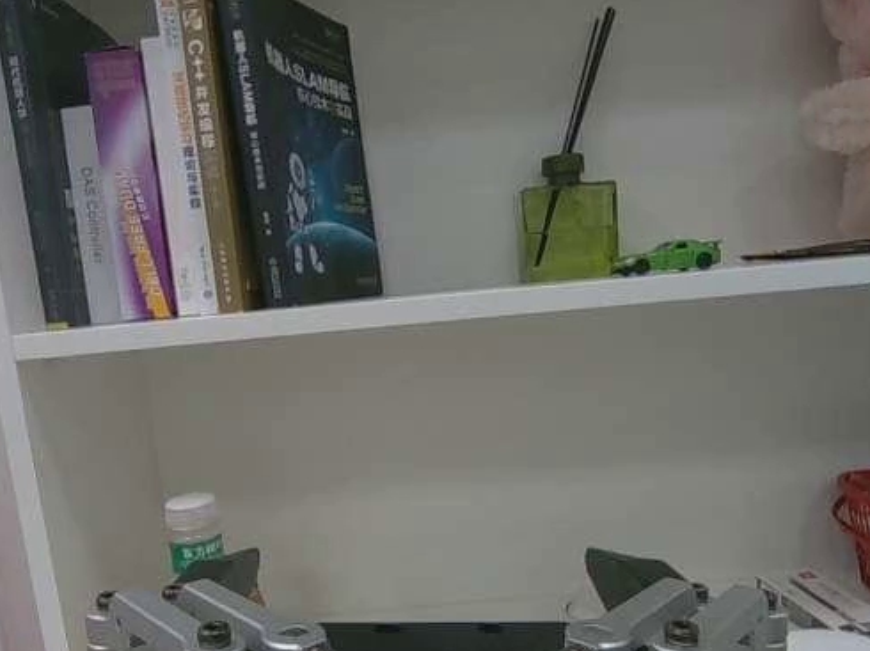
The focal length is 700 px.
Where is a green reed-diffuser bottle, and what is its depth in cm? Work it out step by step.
Pixel: (569, 227)
Edge pixels: (522, 217), (616, 217)
Apparent size = 616 - 522 = 94 px
Real size ≈ 8.8 cm
Distance from the camera = focal length × real size / apparent size = 700 × 8.8 / 94 = 65.5 cm
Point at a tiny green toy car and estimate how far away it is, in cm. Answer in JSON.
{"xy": [691, 254], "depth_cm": 46.9}
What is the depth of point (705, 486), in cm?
74.2
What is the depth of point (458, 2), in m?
0.661
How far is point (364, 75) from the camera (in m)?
0.672
